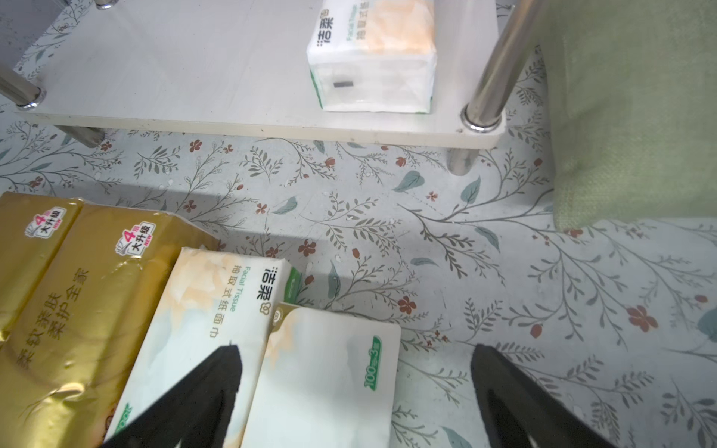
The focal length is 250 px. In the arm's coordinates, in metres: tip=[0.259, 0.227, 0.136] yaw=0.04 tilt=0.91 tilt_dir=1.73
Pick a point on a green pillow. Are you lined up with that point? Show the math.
Green pillow: at (631, 55)
Going straight down, the gripper lands at: (372, 356)
Offset right in the picture ≈ 0.185 m
Offset up in the picture ≈ 0.177 m
Picture right, in the arm's axes = (cos(yaw), sin(yaw)) = (cos(0.04), sin(0.04)) = (0.999, 0.040)
Picture up, in the arm's axes = (-sin(yaw), cos(yaw)) = (-0.040, 0.999)
Move = offset right × picture right + offset up × picture up = 0.185 × (0.999, 0.040) + 0.177 × (-0.040, 0.999) = (0.178, 0.184) m
New position = tip + move = (0.259, 0.227) + (0.178, 0.184) = (0.437, 0.411) m
Distance to move = √(0.178² + 0.184²) = 0.256 m
Lined up (within 0.02 m)? 0.256 ≥ 0.02, so no
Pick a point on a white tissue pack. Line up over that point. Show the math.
White tissue pack: at (372, 44)
Going straight down, the gripper lands at: (372, 356)
Offset right in the picture ≈ 0.010 m
Offset up in the picture ≈ 0.172 m
Picture right, in the arm's axes = (cos(yaw), sin(yaw)) = (cos(0.04), sin(0.04)) = (0.999, 0.040)
Picture up, in the arm's axes = (-sin(yaw), cos(yaw)) = (-0.040, 0.999)
Move = offset right × picture right + offset up × picture up = 0.010 × (0.999, 0.040) + 0.172 × (-0.040, 0.999) = (0.003, 0.172) m
New position = tip + move = (0.259, 0.227) + (0.003, 0.172) = (0.262, 0.399) m
Distance to move = √(0.003² + 0.172²) = 0.172 m
Already lined up (within 0.02 m)? 0.172 ≥ 0.02, so no
